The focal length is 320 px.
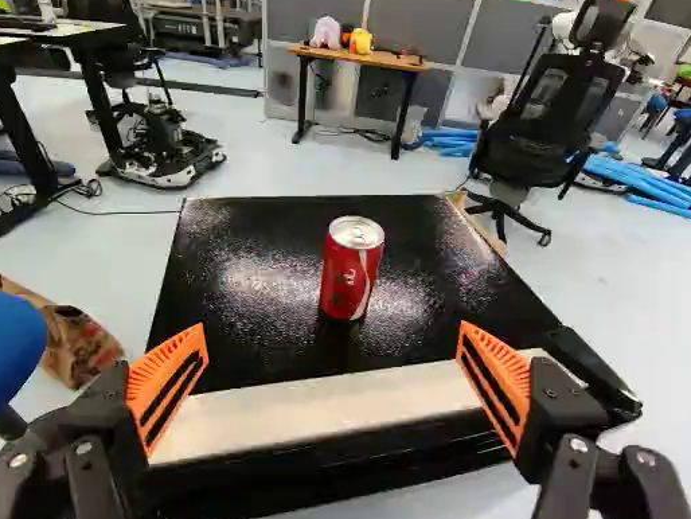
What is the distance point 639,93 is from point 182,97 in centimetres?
435.7

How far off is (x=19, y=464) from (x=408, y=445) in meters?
0.251

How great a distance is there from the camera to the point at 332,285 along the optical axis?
0.327 meters

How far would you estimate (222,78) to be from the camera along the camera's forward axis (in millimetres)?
4055

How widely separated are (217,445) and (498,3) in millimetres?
3287

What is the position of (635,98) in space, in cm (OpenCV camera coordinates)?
(252.7, -140.4, 289.1)

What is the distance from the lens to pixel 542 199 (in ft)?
8.354

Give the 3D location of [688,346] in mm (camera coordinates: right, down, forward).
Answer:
(1610, 408, 1546)

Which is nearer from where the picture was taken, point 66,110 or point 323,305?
point 323,305

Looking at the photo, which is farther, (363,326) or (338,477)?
(363,326)

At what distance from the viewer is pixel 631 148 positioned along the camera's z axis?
3.748 meters

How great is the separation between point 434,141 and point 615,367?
2176 mm

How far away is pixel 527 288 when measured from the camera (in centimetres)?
44.5

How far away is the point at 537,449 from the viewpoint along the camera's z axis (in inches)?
4.58

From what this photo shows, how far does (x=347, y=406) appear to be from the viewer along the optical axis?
0.929 ft

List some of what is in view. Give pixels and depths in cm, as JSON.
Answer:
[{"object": "pale strip", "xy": [330, 405], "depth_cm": 28.2}]

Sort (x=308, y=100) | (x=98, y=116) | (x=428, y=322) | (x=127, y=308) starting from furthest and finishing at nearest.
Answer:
1. (x=308, y=100)
2. (x=98, y=116)
3. (x=127, y=308)
4. (x=428, y=322)

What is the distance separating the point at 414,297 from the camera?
15.87 inches
